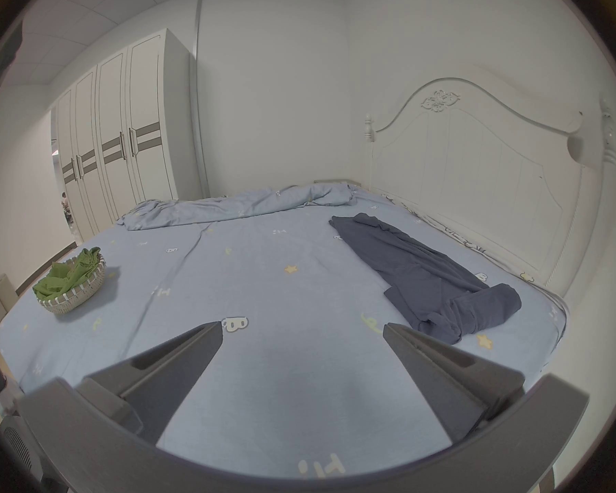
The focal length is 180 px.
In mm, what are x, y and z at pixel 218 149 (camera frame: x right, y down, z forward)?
(-886, -968, 1500)

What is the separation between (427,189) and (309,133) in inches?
52.55

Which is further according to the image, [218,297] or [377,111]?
[377,111]

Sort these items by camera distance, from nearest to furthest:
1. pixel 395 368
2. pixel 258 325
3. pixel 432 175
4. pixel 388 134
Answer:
pixel 395 368
pixel 258 325
pixel 432 175
pixel 388 134

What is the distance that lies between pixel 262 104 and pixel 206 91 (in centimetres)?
59.4

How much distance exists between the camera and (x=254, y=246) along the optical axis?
55.0cm

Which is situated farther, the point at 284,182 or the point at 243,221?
the point at 284,182

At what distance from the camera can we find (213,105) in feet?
4.219

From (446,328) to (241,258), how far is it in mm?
489

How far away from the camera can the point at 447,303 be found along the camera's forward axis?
0.908 ft

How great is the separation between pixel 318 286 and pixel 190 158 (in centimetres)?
174.8

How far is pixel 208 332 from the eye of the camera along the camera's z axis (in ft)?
0.251

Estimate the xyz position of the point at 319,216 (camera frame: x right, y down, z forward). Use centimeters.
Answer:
(5.0, -13.2, 78.7)

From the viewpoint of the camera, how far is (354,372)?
21.2cm

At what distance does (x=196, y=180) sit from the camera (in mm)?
1520

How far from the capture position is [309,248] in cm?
53.3

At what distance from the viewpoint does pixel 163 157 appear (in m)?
1.015

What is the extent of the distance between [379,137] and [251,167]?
4.020ft

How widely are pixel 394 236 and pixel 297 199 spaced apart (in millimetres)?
549

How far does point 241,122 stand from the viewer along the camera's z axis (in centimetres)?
142.5

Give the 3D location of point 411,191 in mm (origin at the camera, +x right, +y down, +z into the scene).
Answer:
(558, -288, 847)

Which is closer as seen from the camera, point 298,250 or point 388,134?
point 298,250

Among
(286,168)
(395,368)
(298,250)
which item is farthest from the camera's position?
(286,168)
